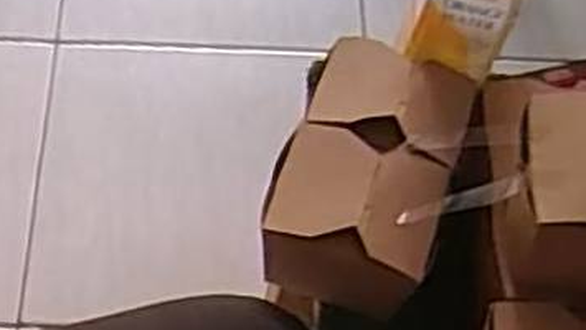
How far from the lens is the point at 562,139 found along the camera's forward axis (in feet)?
1.876

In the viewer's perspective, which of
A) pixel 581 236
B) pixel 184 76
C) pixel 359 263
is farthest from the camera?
pixel 184 76

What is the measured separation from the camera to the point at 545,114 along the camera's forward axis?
0.583 m

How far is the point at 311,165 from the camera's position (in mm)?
647

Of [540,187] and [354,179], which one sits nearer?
[540,187]

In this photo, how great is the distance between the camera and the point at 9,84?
1350mm

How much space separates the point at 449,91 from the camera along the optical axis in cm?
68.5

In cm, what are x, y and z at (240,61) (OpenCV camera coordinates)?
(-6.9, -13.4, 137.6)

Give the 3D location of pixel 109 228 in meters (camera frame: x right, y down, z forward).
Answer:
(-0.220, 0.077, 1.259)

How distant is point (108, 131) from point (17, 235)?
0.177 m

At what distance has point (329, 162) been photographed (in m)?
0.646

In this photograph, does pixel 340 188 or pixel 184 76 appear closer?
pixel 340 188

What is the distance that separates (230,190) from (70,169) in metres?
0.206

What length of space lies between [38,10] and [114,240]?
354mm

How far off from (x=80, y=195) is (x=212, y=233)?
0.174 metres

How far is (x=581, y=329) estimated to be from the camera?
0.610 m

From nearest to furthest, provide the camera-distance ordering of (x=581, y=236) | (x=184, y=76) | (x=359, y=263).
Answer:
(x=581, y=236) → (x=359, y=263) → (x=184, y=76)

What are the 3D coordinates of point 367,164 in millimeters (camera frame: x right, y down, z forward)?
(44, -1, 639)

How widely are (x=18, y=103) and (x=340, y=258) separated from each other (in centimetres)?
82.1

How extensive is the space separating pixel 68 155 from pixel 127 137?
7.8 centimetres

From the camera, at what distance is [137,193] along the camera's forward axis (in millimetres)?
1278

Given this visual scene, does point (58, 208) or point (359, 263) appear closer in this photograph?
point (359, 263)

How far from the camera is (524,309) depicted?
616 mm
